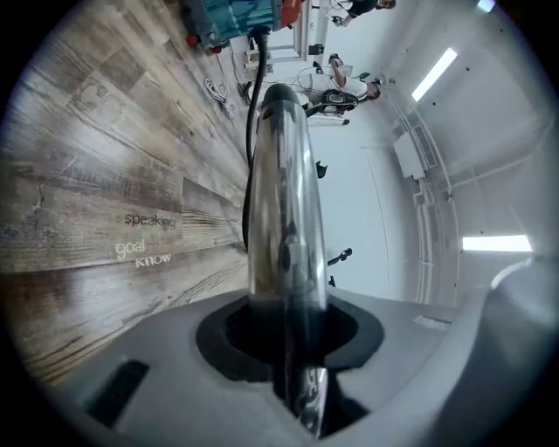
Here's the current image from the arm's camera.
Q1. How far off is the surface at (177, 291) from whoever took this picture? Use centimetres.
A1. 22.7 centimetres

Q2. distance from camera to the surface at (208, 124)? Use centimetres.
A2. 41.9 centimetres

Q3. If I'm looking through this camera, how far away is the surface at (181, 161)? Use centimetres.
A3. 29.0 centimetres

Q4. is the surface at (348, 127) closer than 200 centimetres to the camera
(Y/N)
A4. N

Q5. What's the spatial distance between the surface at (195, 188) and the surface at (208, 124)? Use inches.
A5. 11.6 inches

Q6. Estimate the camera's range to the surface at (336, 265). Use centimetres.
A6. 231.7 centimetres

